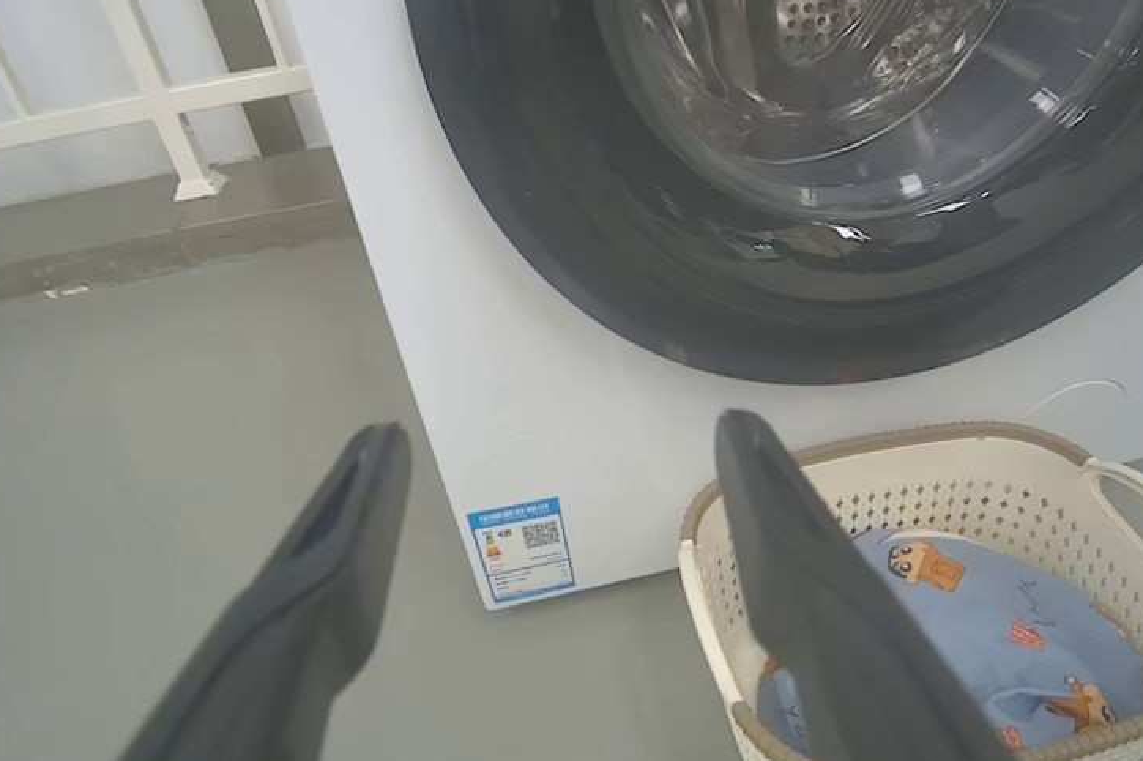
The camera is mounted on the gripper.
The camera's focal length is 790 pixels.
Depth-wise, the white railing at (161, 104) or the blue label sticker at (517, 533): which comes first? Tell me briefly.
The blue label sticker, by the look of it.

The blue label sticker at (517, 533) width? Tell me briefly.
Around 6.1cm, I'd say.

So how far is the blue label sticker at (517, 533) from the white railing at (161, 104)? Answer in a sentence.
My estimate is 83.9cm.

